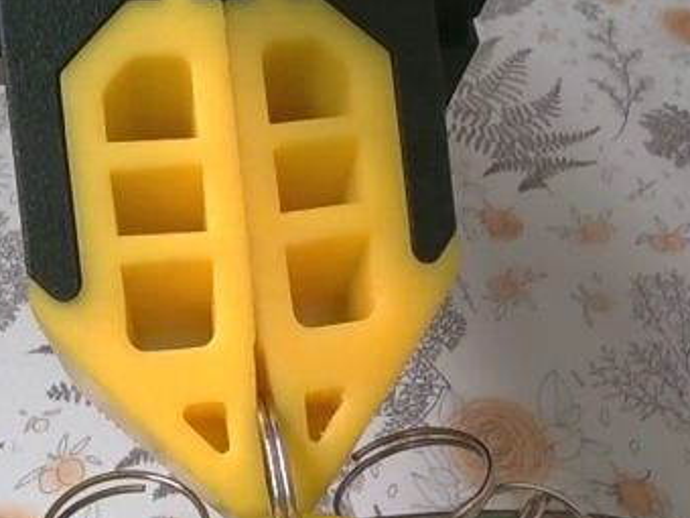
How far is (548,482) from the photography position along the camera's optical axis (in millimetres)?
309

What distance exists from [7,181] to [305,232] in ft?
1.10

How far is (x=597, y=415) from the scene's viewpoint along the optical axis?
0.33 meters

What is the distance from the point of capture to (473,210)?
0.40m

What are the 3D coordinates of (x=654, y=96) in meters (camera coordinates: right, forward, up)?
(0.174, 0.462, 0.092)

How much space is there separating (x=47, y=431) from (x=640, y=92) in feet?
1.20

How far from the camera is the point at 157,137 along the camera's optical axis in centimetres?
10.0

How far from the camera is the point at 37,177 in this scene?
8.6 centimetres

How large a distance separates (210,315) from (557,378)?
0.27 m

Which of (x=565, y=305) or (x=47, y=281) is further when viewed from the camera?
(x=565, y=305)

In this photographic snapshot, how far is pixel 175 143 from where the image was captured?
8.9 centimetres

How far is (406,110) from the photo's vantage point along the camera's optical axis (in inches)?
3.79

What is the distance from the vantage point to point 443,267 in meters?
0.10

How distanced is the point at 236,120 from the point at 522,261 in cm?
30.1

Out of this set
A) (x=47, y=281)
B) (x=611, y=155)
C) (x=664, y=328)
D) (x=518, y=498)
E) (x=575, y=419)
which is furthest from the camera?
(x=611, y=155)

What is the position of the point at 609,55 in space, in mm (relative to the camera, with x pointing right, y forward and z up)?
(156, 483, 121)

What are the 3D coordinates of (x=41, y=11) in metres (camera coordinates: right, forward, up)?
(-0.035, 0.088, 0.028)

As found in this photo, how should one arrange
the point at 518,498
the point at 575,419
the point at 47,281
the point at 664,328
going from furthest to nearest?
the point at 664,328, the point at 575,419, the point at 518,498, the point at 47,281

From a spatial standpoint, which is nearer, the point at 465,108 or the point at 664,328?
the point at 664,328

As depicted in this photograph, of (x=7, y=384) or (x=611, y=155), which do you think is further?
(x=611, y=155)

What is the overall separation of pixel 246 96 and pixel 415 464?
240 mm

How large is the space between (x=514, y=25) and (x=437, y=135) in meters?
0.43

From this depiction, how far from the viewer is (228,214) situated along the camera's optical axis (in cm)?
9.0
